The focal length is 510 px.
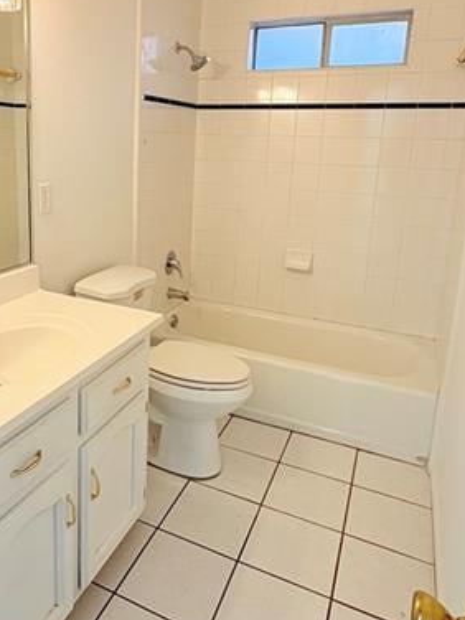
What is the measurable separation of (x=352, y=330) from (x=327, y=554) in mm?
1341

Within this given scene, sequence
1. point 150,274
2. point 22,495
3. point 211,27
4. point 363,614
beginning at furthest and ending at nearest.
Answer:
1. point 211,27
2. point 150,274
3. point 363,614
4. point 22,495

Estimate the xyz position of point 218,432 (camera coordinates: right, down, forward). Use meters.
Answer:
(-0.09, 0.54, 2.45)

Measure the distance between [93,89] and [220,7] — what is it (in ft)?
4.25

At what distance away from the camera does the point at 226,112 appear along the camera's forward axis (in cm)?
296

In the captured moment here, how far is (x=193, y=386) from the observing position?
2.11 metres

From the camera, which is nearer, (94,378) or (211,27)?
(94,378)

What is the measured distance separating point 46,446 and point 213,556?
952mm

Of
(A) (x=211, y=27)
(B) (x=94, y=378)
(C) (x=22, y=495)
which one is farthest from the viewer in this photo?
(A) (x=211, y=27)

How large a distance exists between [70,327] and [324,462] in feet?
4.76

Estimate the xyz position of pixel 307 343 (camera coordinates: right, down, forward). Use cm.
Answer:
(41, 17, 313)

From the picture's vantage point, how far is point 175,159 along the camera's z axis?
2.81 meters

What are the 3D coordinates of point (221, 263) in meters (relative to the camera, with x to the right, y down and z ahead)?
(-0.09, -0.32, 3.26)

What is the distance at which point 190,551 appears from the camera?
191 cm

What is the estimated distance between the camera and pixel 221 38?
283 cm

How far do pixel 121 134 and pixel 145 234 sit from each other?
58 centimetres

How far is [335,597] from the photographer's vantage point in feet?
6.01

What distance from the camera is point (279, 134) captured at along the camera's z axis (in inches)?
115

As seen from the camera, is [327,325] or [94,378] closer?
[94,378]

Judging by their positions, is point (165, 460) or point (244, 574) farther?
point (165, 460)

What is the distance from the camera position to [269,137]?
2.94 meters

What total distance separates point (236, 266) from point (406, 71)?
1.42 meters

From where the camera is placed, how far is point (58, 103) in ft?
5.81
